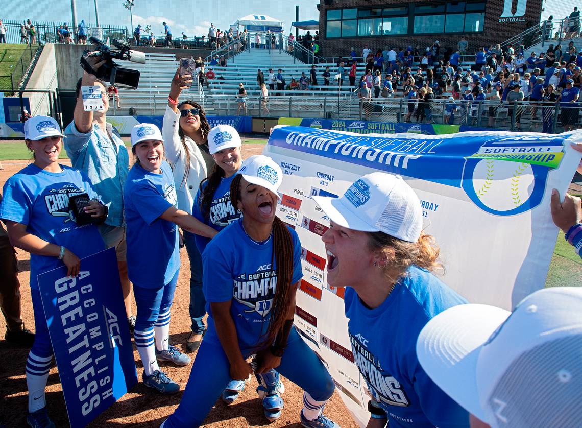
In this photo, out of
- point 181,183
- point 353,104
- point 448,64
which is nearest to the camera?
point 181,183

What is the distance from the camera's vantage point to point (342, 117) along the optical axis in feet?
68.3

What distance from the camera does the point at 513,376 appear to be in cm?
80

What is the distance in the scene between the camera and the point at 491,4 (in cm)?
2745

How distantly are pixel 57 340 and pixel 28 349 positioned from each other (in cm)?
155

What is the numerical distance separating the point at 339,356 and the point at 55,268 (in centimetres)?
210

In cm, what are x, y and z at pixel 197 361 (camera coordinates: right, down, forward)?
(-58, 91, 248)

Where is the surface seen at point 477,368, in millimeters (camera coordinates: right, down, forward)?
(426, 354, 924)

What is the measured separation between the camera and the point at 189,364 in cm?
378

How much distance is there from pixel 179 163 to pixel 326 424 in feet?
8.83

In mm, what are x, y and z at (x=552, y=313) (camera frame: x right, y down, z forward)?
(517, 197, 798)

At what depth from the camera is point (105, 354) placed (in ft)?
10.3

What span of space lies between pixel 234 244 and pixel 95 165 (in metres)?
1.90

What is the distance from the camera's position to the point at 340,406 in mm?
3340

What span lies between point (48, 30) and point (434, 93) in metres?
28.4

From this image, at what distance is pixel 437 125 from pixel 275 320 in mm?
15688

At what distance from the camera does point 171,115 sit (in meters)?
3.96

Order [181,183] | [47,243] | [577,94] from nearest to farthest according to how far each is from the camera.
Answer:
[47,243] < [181,183] < [577,94]

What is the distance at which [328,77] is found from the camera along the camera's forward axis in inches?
1097

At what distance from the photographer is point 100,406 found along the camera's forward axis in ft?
10.1

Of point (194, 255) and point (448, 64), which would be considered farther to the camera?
point (448, 64)

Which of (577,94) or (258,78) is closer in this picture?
(577,94)

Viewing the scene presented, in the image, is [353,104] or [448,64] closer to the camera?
[353,104]
